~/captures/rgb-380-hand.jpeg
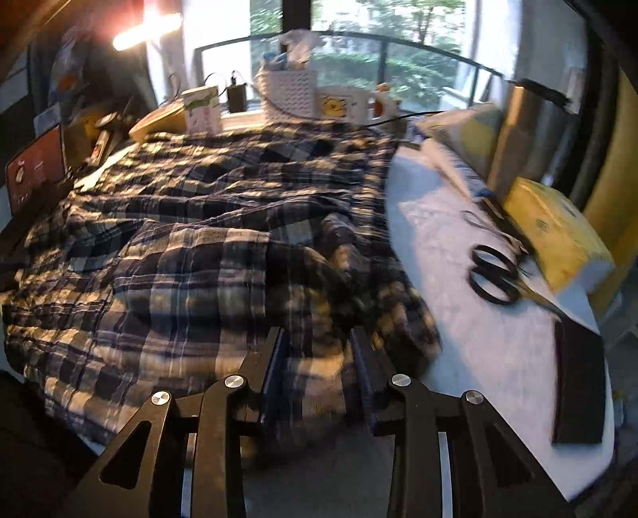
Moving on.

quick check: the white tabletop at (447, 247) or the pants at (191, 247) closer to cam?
pants
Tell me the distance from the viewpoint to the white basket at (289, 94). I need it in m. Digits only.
0.344
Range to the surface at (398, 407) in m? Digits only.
0.066
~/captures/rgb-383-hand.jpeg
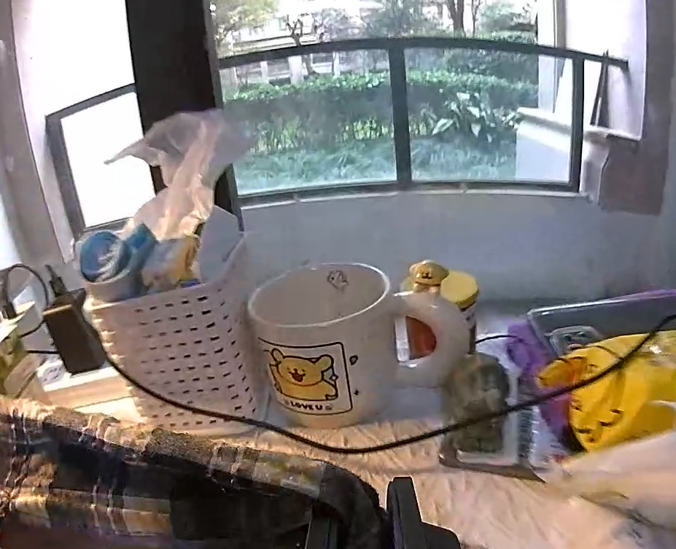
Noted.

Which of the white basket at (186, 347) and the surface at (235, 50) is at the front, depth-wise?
white basket at (186, 347)
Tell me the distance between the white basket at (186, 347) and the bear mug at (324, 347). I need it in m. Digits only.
0.086
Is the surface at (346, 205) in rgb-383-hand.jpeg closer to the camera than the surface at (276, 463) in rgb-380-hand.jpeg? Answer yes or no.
no
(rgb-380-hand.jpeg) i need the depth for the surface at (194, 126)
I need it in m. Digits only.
0.376
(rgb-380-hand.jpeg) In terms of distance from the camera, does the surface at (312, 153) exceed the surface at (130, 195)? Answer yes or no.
yes
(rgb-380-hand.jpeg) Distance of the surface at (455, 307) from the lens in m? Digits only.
0.144
